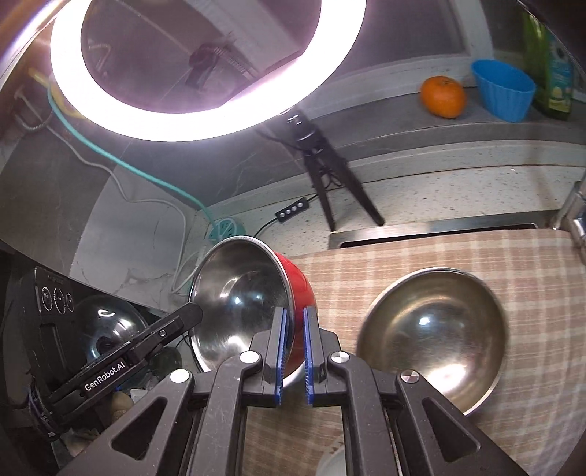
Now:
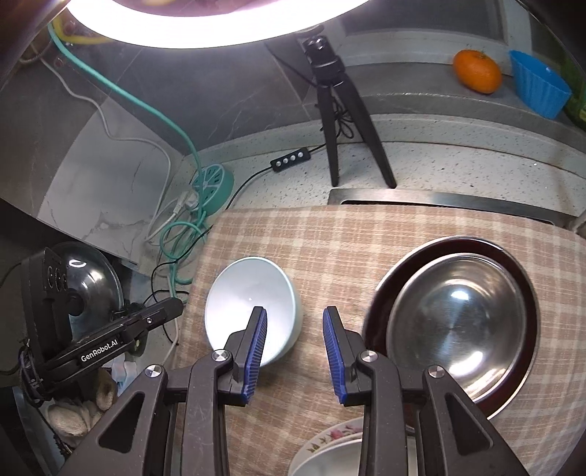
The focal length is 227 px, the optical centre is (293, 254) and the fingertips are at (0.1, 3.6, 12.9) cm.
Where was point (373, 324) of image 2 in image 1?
[367, 345]
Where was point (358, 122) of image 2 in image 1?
[341, 177]
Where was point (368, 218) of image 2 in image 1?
[361, 257]
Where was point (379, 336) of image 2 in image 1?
[373, 355]
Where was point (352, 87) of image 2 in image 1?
[331, 151]
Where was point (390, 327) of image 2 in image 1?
[382, 347]
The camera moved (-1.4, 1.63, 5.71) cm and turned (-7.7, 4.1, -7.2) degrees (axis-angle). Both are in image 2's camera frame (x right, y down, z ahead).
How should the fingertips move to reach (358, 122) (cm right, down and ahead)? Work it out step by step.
Same point in image 1: (341, 177)
Lens distortion: too large to triangulate
Depth ≈ 20.4 cm
Right of the camera ≈ 6.9 cm
Down from the camera ≈ -14.0 cm
From the fingertips = (right, down, depth) − fingertips = (6.9, -14.0, 20.4) − (0.1, 3.6, 12.9) = (6.8, -17.6, 7.5) cm
Between the fingers? no
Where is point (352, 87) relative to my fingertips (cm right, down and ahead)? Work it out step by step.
Same point in image 1: (331, 151)
Lens distortion: too large to triangulate
Depth ≈ 17.2 cm
Right of the camera ≈ 5.7 cm
Down from the camera ≈ -16.3 cm
From the fingertips = (right, down, depth) − fingertips = (5.7, -16.3, 17.2) − (0.1, 3.6, 12.9) = (5.6, -19.9, 4.3) cm
Between the fingers? no
